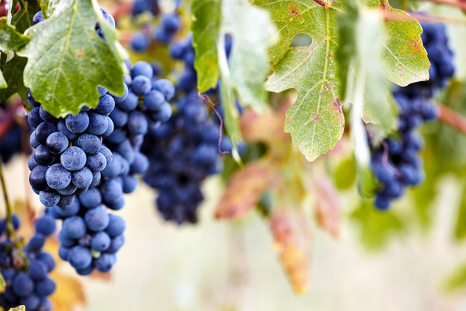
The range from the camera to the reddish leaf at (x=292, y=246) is 20 in.
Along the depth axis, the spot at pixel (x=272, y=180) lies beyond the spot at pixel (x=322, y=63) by 8 in.
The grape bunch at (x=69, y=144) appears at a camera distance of 13 in.
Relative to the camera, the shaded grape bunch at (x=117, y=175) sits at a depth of 15 in.
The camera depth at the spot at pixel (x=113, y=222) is 15 in.
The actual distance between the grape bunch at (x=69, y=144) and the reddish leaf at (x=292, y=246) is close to 10 in.
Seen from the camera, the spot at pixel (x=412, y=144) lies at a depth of 20 in.
